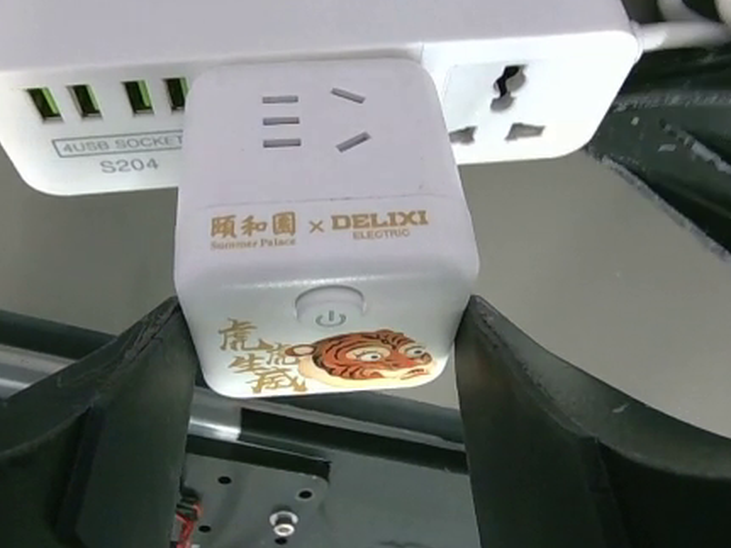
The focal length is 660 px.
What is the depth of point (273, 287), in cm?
12.5
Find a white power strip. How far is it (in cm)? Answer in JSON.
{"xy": [521, 34], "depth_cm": 15.6}
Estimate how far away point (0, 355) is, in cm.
28.5
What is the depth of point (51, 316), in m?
0.27
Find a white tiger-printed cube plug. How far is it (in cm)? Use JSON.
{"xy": [324, 272], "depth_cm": 12.3}
